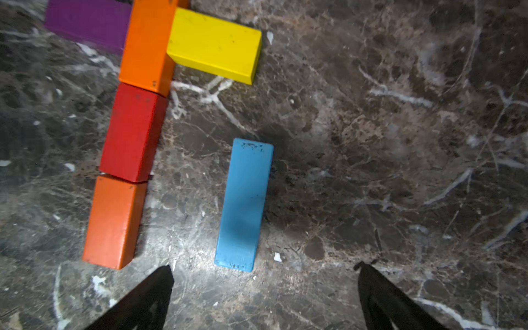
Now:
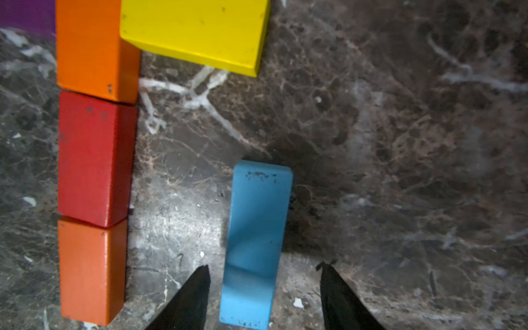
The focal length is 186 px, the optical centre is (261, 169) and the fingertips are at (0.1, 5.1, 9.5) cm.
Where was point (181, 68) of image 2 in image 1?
[201, 76]
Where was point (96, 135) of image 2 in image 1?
[139, 113]
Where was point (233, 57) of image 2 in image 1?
[237, 69]
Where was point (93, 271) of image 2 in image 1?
[117, 220]
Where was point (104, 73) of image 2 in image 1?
[152, 73]
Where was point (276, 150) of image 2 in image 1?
[263, 134]
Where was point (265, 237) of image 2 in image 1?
[252, 192]
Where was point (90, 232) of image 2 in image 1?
[121, 186]
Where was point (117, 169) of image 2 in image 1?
[149, 138]
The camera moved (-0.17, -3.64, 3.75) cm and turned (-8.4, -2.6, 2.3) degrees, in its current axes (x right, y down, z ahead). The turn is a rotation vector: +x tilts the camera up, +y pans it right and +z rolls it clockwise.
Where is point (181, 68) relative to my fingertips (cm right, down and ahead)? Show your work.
Same point in image 1: (201, 76)
Lens distortion: small, but non-square pixels can throw off triangulation
Estimated depth: about 9.5 cm
Right of the camera: about -4.1 cm
Down from the camera: about -4.8 cm
Offset = (right, down, depth) - fingertips = (-4.1, -4.8, 9.5) - (0.1, 5.1, 9.5) = (-4.2, -9.9, 0.0) cm
Between the fingers? no
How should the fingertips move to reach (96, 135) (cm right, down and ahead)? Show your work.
Same point in image 1: (139, 113)
Lens distortion: small
Corrected for the turn = (139, 113) rotated by (8.4, 2.6, -2.3) degrees = (142, 89)
Disparity in x = 142 - 96 = 46 px
Pixels from centre = 142 - 261 = -119 px
Depth = (focal length * move right - pixels from centre * move ahead) / disparity = (186 * (-0.17) - (-119) * 3.75) / 46 = (-31.62 - (-446.25)) / 46 = 414.63 / 46 = 9.0 cm
Right of the camera = (x - centre x) * depth / focal length = (96 - 261) * 9.0 / 186 = -8.0 cm
Down from the camera = (y - centre y) * depth / focal length = (135 - 169) * 9.0 / 186 = -1.6 cm
Offset = (right, down, depth) - fingertips = (-8.0, -1.6, 9.0) - (0.1, 5.1, 9.5) = (-8.1, -6.7, -0.5) cm
Between the fingers? no
